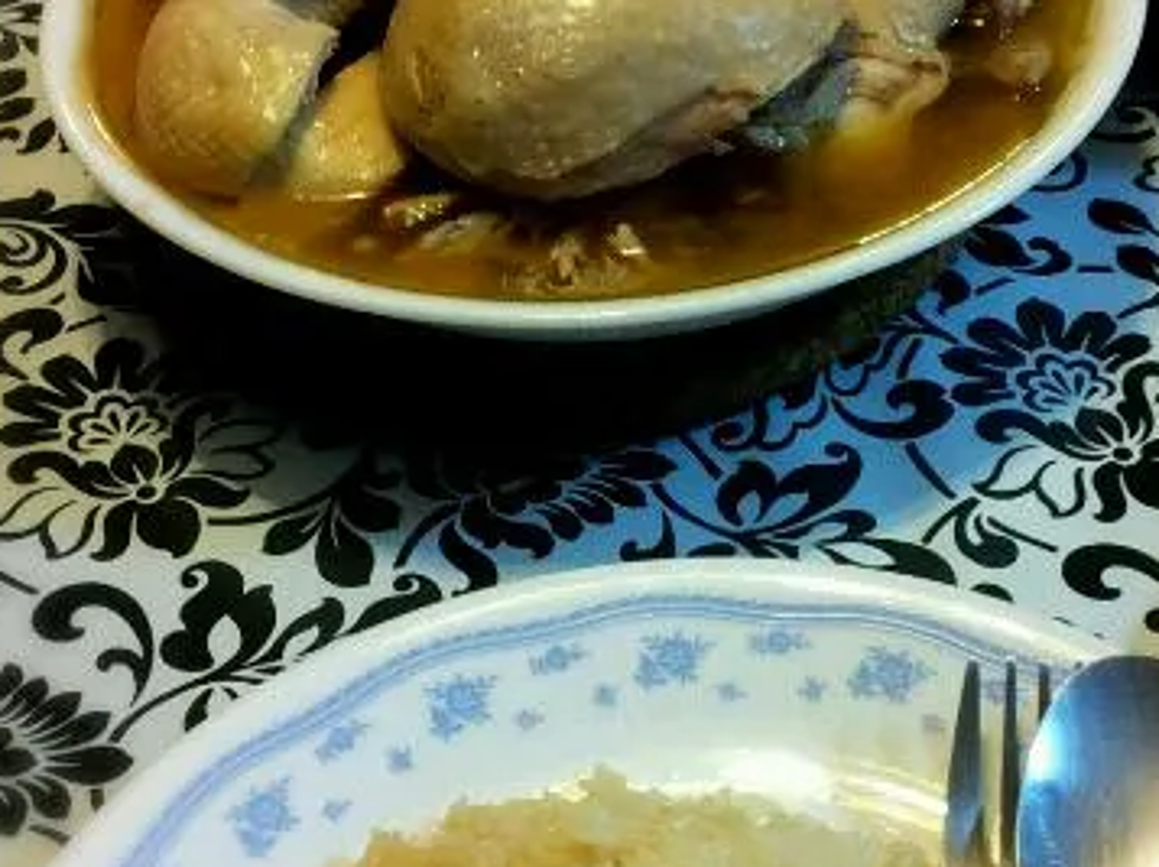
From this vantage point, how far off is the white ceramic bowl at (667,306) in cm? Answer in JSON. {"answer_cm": 46.8}
